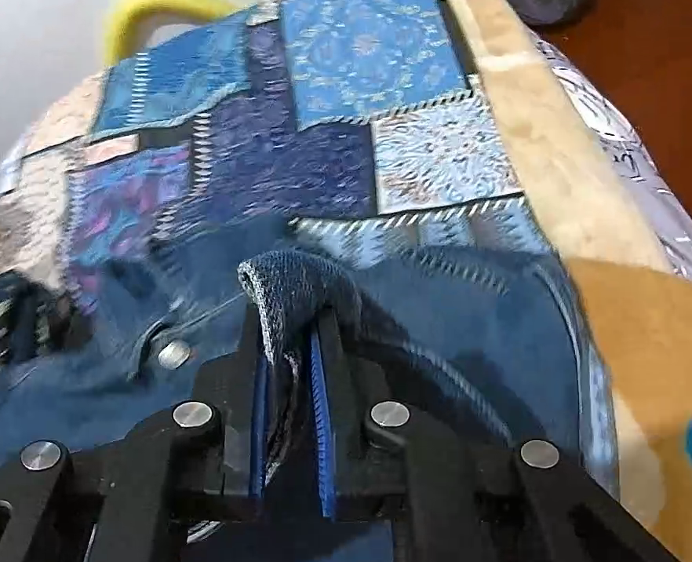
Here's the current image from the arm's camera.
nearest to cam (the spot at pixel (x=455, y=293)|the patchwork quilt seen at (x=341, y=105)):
spot at pixel (x=455, y=293)
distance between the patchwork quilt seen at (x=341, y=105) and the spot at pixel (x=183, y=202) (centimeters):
20.3
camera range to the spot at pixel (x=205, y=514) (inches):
2.7
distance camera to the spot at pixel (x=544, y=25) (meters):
1.091
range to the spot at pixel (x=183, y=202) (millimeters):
491
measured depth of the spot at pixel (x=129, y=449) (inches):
2.7
